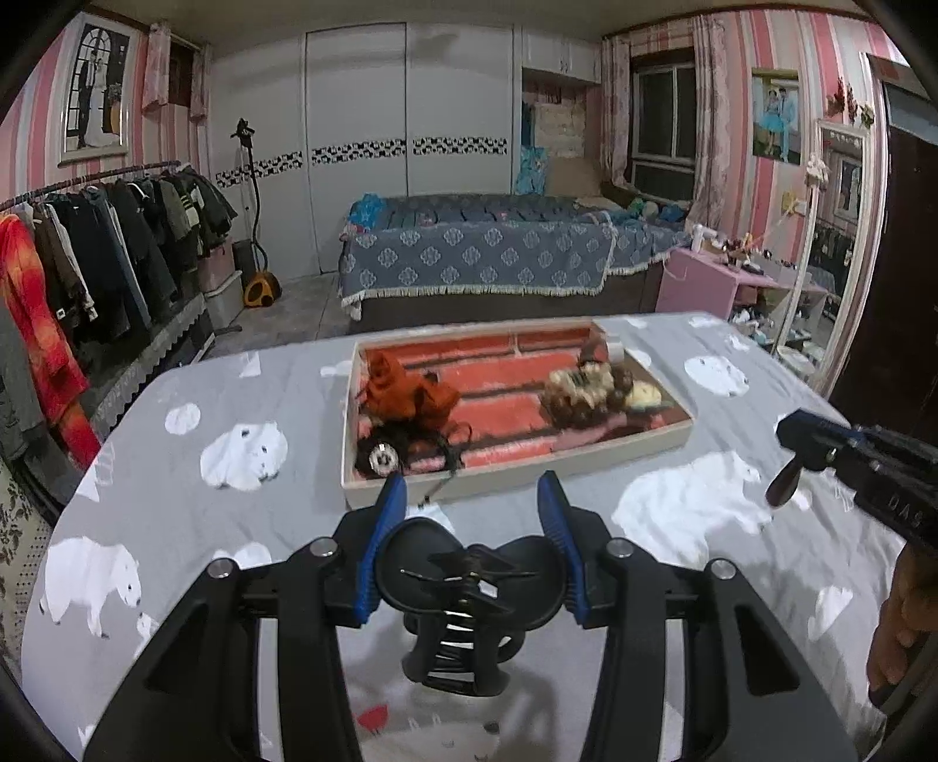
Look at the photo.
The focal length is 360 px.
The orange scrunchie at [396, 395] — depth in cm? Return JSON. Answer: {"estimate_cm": 28.7}
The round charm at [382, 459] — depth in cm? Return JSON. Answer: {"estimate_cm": 28.8}
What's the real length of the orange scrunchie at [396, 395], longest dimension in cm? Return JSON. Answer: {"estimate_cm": 7.9}
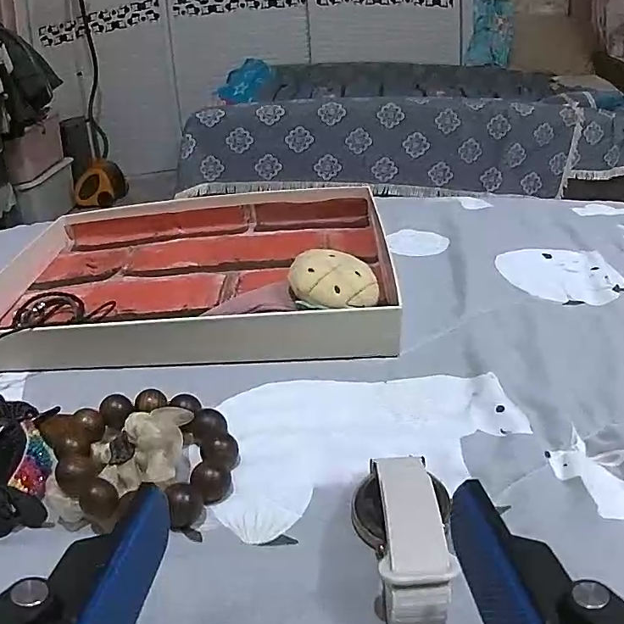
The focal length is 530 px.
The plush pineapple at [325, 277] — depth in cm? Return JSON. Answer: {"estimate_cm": 32.3}
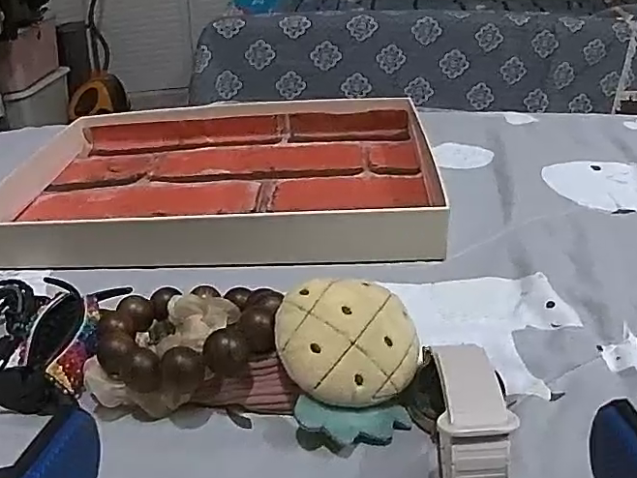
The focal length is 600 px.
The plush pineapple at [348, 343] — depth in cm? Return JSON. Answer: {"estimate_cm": 23.4}
